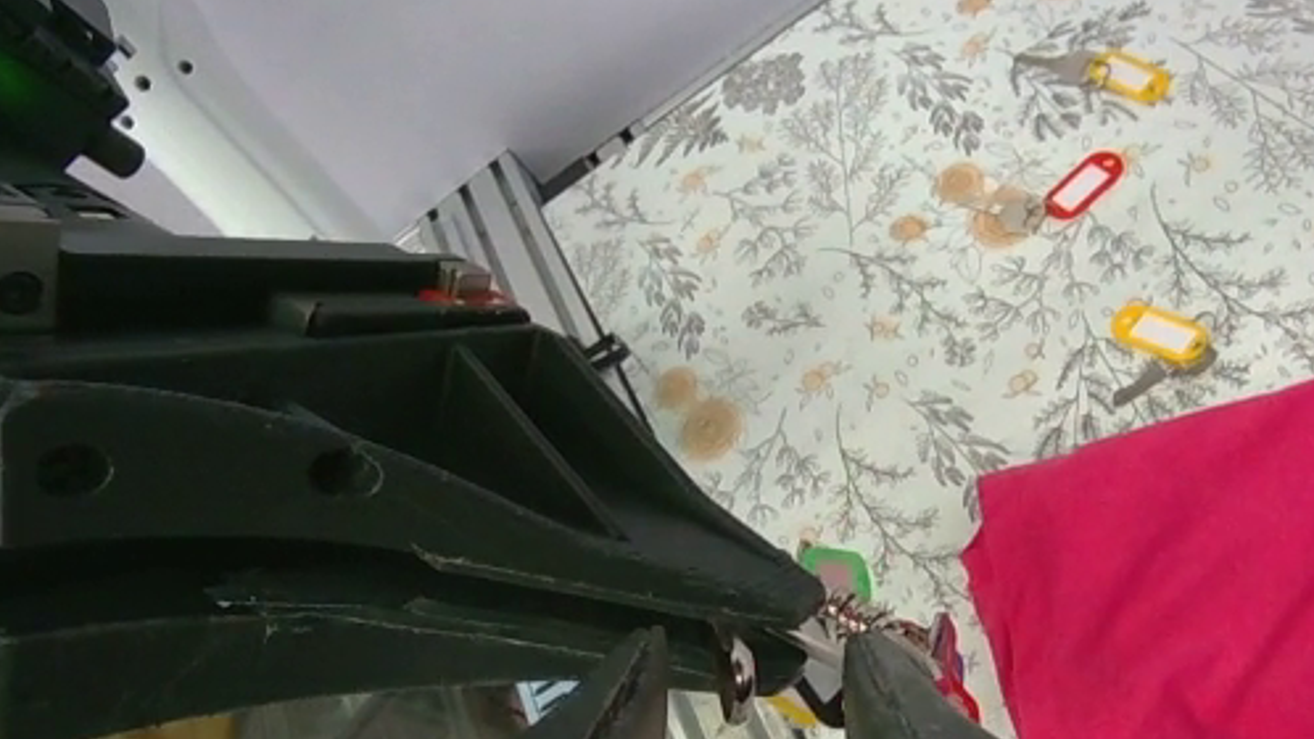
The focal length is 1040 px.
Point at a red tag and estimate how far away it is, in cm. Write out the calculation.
Position in the image: (1101, 170)
Opposite edges: (1050, 216), (1118, 154)
Apparent size = sqrt((1118 - 1050)^2 + (216 - 154)^2) = 92 px
Real size: about 5.0 cm
Depth = focal length * real size / apparent size = 1040 * 5.0 / 92 = 56.5 cm
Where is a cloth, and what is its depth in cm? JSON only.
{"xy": [1299, 605], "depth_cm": 41.6}
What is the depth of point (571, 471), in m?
0.18
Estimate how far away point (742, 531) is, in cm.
18.6
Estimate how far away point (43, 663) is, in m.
0.13
